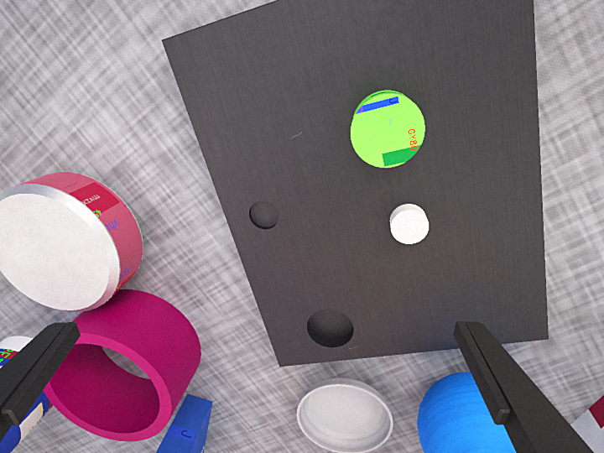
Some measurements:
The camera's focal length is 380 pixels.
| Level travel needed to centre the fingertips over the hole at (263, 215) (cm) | 3 |
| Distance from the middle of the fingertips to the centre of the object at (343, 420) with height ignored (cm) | 17 |
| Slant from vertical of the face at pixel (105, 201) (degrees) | 0 |
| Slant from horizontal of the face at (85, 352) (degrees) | 90 |
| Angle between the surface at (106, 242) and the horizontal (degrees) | 44 |
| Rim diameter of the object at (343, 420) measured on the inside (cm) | 6 |
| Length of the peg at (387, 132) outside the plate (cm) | 2 |
